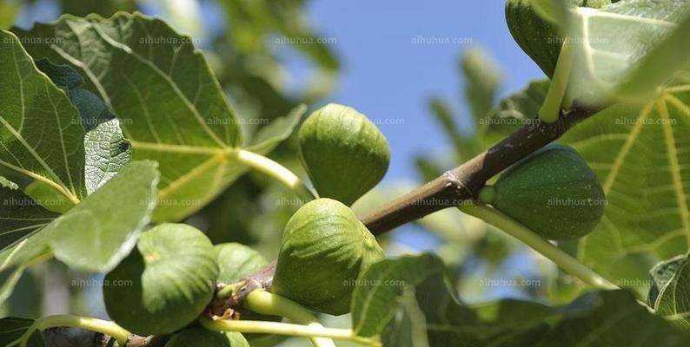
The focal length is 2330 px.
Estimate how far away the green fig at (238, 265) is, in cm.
98.2
